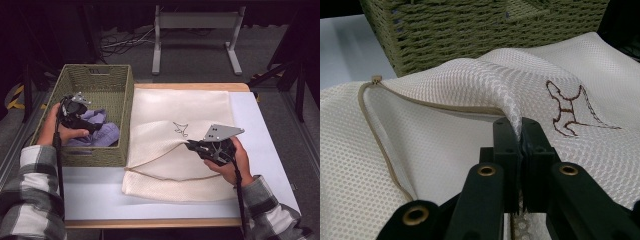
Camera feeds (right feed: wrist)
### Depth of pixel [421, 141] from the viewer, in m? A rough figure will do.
0.22

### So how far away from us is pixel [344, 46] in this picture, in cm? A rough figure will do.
36

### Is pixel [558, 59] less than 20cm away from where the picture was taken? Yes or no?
no

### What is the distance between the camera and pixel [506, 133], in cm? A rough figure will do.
9

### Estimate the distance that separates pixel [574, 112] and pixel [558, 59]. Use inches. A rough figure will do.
7

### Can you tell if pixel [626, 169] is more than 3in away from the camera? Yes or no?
yes

